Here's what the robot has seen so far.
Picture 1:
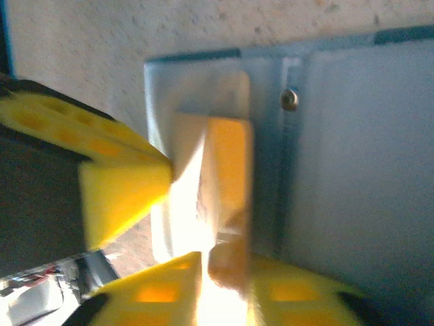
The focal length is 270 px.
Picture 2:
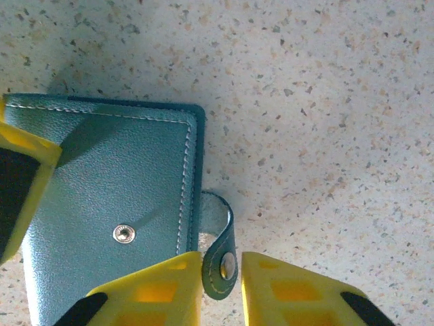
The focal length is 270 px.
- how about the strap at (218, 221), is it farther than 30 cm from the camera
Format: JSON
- {"answer": false}
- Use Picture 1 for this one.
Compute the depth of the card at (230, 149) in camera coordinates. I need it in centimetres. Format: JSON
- {"answer_cm": 8.1}
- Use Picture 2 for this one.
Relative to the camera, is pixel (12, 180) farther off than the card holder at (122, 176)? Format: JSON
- {"answer": false}
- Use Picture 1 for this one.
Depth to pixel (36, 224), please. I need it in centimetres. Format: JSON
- {"answer_cm": 8.3}
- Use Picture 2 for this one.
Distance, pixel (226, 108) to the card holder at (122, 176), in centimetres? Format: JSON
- {"answer_cm": 5.3}
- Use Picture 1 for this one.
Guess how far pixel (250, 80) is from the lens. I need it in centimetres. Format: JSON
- {"answer_cm": 9.1}
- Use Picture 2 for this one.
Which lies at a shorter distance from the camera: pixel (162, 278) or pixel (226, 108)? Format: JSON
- {"answer": "pixel (162, 278)"}
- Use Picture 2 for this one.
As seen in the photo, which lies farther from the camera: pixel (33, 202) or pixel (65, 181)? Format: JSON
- {"answer": "pixel (65, 181)"}
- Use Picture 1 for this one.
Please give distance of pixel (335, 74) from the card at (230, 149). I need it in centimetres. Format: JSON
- {"answer_cm": 3.5}
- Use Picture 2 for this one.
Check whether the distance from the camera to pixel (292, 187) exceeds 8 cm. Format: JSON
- {"answer": true}
